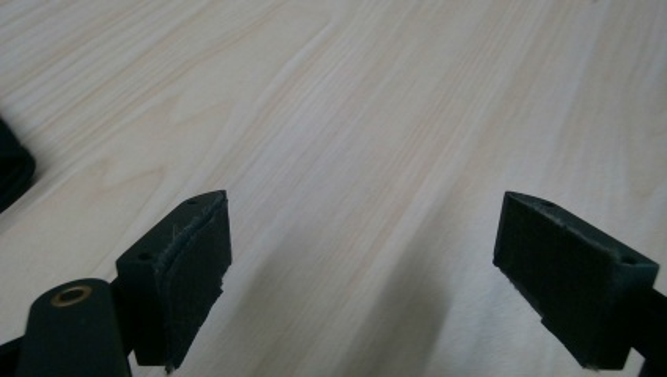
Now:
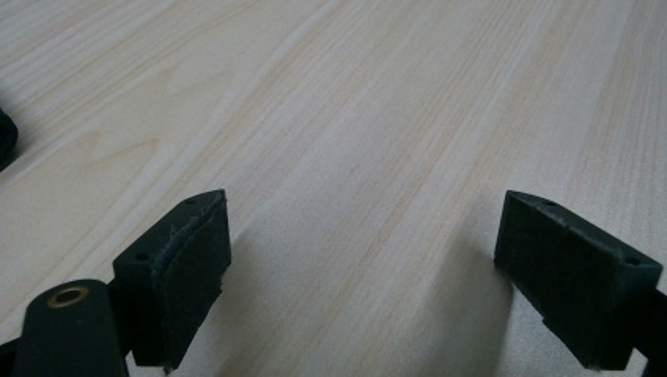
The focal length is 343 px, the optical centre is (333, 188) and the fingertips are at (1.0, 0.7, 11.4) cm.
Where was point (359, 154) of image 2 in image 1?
[348, 184]
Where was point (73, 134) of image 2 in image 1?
[85, 161]
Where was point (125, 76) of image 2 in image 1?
[131, 103]
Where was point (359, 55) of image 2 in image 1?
[349, 87]
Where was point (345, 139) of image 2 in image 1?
[336, 169]
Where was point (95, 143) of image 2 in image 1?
[106, 171]
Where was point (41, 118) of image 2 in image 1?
[54, 145]
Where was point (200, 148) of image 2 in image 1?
[204, 176]
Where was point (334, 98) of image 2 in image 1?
[326, 129]
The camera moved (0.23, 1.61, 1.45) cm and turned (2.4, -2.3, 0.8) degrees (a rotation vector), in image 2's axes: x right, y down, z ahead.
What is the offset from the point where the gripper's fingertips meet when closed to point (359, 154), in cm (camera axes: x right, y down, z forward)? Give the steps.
Match in image 1: (348, 184)
Lens distortion: small
Corrected for the turn = (348, 184) rotated by (-2.4, 2.3, -0.8) degrees = (362, 198)
Shift in y = 198 - 154 = 44 px
Pixels from centre = 198 - 188 = 10 px
Depth = (focal length * move down - pixels from centre * move ahead) / shift = (343 * 1.61 - 10 * 1.45) / 44 = (552.23 - 14.5) / 44 = 537.73 / 44 = 12.2 cm
Right of the camera = (x - centre x) * depth / focal length = (359 - 333) * 12.2 / 343 = 0.9 cm
Down from the camera = (y - centre y) * depth / focal length = (154 - 188) * 12.2 / 343 = -1.2 cm
Offset = (right, down, depth) - fingertips = (0.9, -1.2, 12.2) - (1.0, 0.7, 11.4) = (-0.1, -1.9, 0.8) cm
Is that point where the fingertips would close? maybe
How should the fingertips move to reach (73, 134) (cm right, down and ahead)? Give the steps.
Match in image 1: (85, 161)
Lens distortion: small
Corrected for the turn = (85, 161) rotated by (-2.4, 2.3, -0.8) degrees = (106, 179)
Shift in y = 179 - 134 = 45 px
Pixels from centre = 179 - 188 = -9 px
Depth = (focal length * move down - pixels from centre * move ahead) / shift = (343 * 1.61 - (-9) * 1.45) / 45 = (552.23 - (-13.05)) / 45 = 565.28 / 45 = 12.6 cm
Right of the camera = (x - centre x) * depth / focal length = (73 - 333) * 12.6 / 343 = -9.6 cm
Down from the camera = (y - centre y) * depth / focal length = (134 - 188) * 12.6 / 343 = -2.0 cm
Offset = (right, down, depth) - fingertips = (-9.6, -2.0, 12.6) - (1.0, 0.7, 11.4) = (-10.6, -2.7, 1.2) cm
Is that point where the fingertips would close? no
